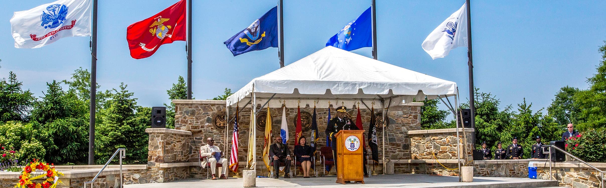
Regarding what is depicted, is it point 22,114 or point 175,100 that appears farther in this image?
point 22,114

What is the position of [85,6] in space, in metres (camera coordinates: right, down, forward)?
(-5.67, -2.28, 13.40)

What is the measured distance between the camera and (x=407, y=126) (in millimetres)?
13484

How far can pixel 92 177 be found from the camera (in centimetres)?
943

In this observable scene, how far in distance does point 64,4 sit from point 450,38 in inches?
395

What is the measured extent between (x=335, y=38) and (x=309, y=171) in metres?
4.38

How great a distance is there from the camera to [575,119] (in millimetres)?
39562

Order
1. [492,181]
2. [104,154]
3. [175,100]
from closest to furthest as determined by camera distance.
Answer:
[492,181] → [175,100] → [104,154]

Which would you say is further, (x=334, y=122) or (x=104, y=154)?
(x=104, y=154)

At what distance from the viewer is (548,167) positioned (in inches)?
426

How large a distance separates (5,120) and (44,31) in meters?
8.29

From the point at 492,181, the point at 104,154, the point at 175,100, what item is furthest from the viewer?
the point at 104,154

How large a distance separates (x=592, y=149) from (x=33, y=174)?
1115cm

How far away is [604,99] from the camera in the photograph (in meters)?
30.1

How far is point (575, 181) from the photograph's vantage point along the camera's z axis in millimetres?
10391

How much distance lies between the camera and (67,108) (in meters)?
19.6

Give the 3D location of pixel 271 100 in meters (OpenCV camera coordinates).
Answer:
(-0.75, 0.15, 12.05)

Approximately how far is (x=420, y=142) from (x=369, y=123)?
1.38m

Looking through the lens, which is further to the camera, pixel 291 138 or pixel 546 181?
pixel 291 138

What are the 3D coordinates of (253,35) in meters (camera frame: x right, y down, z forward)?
(-1.28, -1.53, 13.33)

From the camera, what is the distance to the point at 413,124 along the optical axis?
1356 centimetres

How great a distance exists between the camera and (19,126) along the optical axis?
673 inches

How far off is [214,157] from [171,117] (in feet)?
41.2
